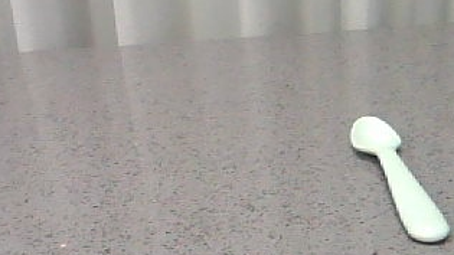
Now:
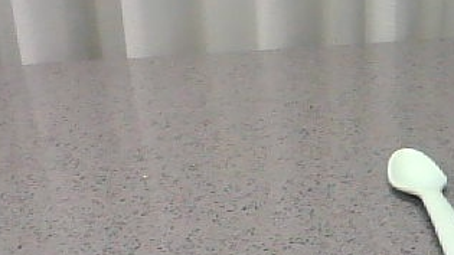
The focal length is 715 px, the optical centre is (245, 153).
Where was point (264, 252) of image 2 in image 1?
[240, 202]
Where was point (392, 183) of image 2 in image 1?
[353, 145]
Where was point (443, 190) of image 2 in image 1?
[397, 150]
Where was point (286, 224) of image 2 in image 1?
[260, 179]
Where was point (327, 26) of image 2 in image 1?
[305, 15]
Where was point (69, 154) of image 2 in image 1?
[67, 127]
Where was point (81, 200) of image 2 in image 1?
[79, 164]
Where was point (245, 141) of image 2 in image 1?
[226, 115]
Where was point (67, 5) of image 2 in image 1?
out of view
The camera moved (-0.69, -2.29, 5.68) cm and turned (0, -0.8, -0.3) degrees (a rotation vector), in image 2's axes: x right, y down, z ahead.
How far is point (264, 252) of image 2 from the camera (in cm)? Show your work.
Same point in image 1: (240, 202)
Lens distortion: small
Corrected for the turn = (240, 202) rotated by (0, 0.8, 0.3) degrees = (250, 202)
Shift in y = 202 - 252 = -50 px
Pixels from centre = 202 - 153 = 49 px
Depth = (focal length * move down - pixels from centre * move ahead) / shift = (715 * (-2.29) - 49 * 5.68) / (-50) = (-1637.35 - 278.32) / (-50) = -1915.67 / (-50) = 38.3 cm
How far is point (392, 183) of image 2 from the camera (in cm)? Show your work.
Same point in image 1: (353, 145)
Lens distortion: small
Corrected for the turn = (353, 145) rotated by (0, 0.8, 0.3) degrees = (363, 146)
Shift in y = 146 - 183 = -37 px
Pixels from centre = 146 - 153 = -7 px
Depth = (focal length * move down - pixels from centre * move ahead) / shift = (715 * (-2.29) - (-7) * 5.68) / (-37) = (-1637.35 - (-39.76)) / (-37) = -1597.59 / (-37) = 43.2 cm
